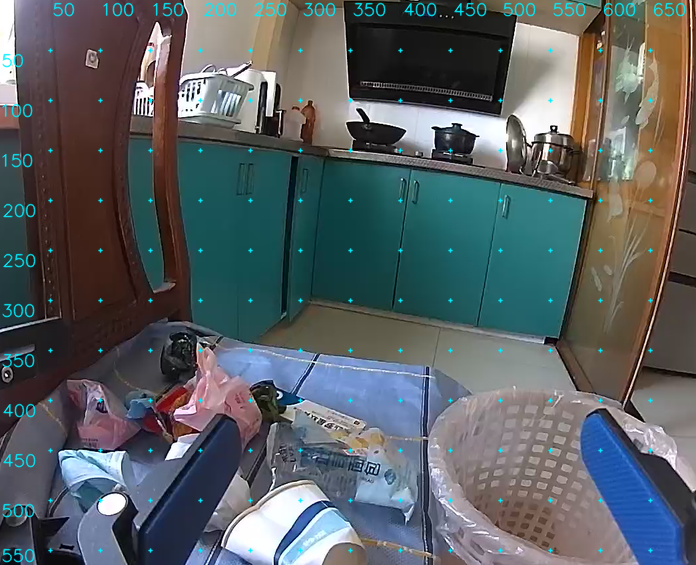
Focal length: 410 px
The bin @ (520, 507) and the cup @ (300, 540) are 34 cm apart.
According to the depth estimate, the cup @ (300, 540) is 24 cm from the camera.
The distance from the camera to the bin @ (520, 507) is 44 cm.
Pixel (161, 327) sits 58 cm from the camera.
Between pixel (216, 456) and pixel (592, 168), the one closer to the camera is pixel (216, 456).
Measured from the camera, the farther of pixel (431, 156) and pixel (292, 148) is pixel (431, 156).
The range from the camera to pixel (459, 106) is 214 cm.
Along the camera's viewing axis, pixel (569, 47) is 194 cm out.
